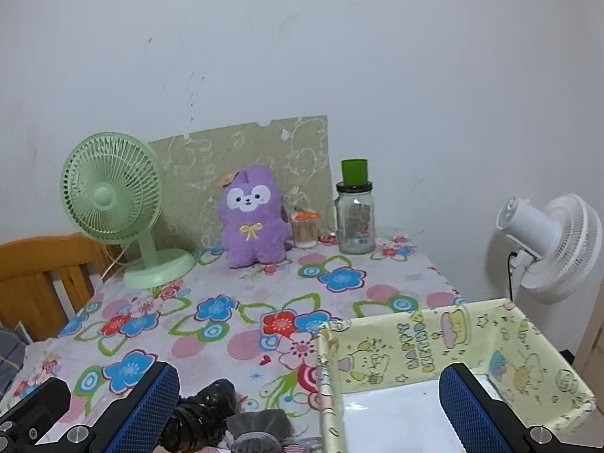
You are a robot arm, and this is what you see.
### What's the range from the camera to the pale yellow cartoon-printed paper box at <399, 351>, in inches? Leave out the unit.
11.4

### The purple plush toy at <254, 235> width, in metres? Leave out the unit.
0.124

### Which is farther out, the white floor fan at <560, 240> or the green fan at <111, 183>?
white floor fan

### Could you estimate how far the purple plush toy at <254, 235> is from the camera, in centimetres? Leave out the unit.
62.9

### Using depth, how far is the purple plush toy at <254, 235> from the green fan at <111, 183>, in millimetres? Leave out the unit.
295

